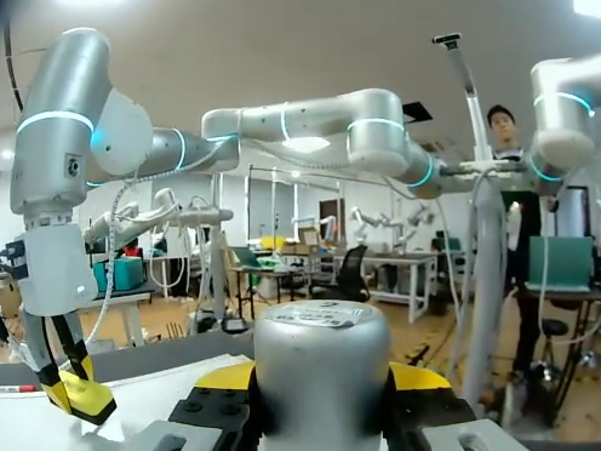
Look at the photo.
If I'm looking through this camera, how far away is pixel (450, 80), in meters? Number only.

2.039

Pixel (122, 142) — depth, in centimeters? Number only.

25.3

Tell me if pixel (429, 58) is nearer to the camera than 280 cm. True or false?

true

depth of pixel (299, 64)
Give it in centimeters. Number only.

214.6

